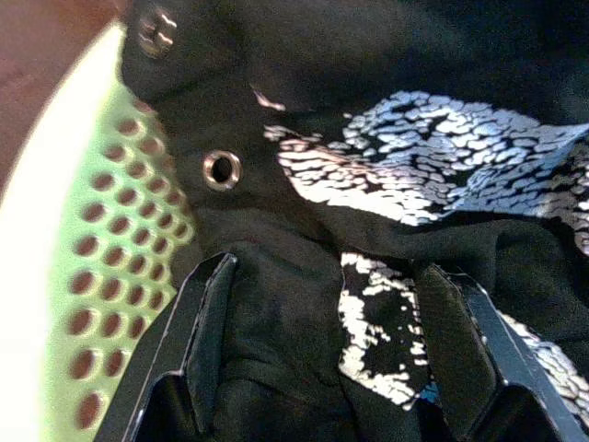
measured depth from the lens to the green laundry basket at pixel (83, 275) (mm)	117
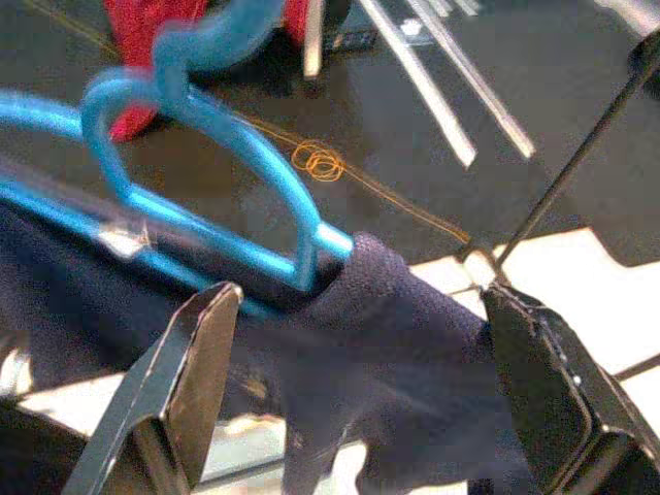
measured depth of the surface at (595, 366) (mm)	75
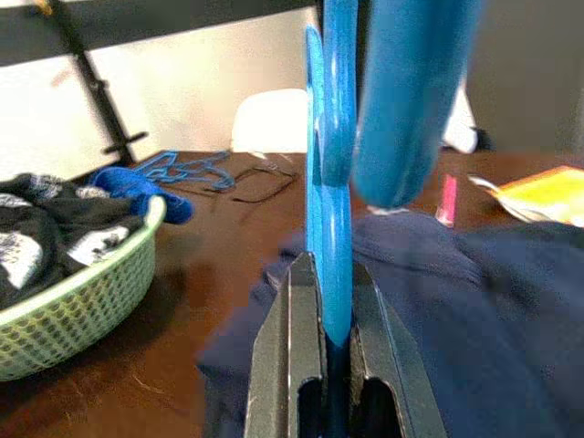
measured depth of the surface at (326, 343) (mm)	75
